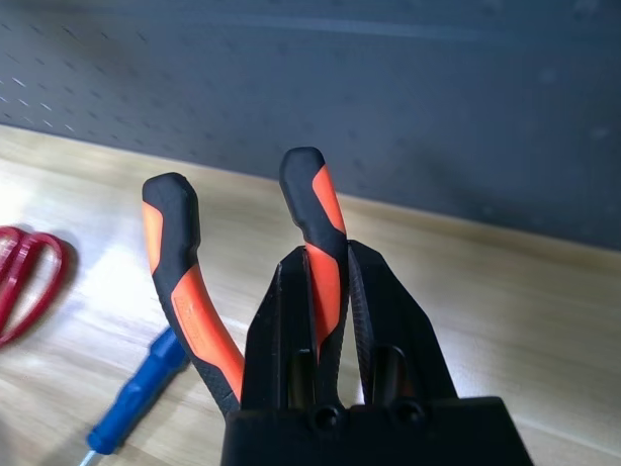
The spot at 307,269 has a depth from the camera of 118 mm.
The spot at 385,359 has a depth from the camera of 85 mm.
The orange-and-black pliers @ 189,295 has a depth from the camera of 113 mm.
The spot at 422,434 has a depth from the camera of 60 mm.
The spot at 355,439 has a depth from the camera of 60 mm.
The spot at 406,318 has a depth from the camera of 90 mm.
